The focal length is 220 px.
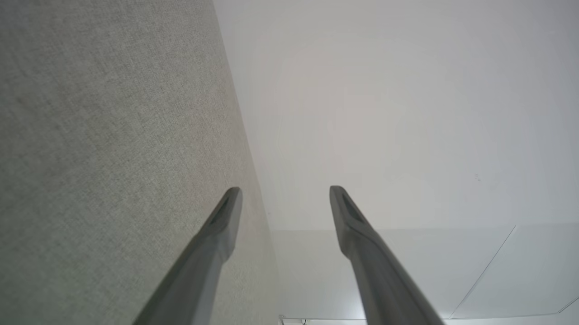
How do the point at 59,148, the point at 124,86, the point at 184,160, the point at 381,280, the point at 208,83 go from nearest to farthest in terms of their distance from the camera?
the point at 381,280 → the point at 59,148 → the point at 124,86 → the point at 184,160 → the point at 208,83

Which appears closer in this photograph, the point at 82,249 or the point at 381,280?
the point at 381,280

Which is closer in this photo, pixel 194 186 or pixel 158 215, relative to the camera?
pixel 158 215

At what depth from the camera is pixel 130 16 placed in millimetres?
140

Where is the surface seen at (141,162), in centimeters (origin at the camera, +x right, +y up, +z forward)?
(-9.7, -0.4, 14.5)

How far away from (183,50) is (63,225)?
161 millimetres

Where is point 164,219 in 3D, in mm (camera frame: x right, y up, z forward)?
(-91, -47, 161)

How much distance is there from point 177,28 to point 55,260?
0.19 meters

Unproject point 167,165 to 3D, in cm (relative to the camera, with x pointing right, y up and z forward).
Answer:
(-9.2, -0.8, 16.8)

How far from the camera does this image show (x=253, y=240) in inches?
13.00

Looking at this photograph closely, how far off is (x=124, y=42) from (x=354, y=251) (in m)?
0.17

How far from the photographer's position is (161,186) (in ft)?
0.53

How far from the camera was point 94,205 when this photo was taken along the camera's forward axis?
11.5 cm

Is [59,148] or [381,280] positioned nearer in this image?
[381,280]

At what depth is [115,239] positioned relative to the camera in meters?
0.12

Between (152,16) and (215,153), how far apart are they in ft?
0.42

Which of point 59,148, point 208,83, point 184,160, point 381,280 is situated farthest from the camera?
point 208,83

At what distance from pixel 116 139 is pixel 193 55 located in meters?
0.12

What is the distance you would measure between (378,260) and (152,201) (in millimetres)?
150

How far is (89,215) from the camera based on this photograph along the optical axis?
11.2 cm

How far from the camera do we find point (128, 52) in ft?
0.45

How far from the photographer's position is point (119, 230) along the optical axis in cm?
12.8

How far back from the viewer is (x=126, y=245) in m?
0.13
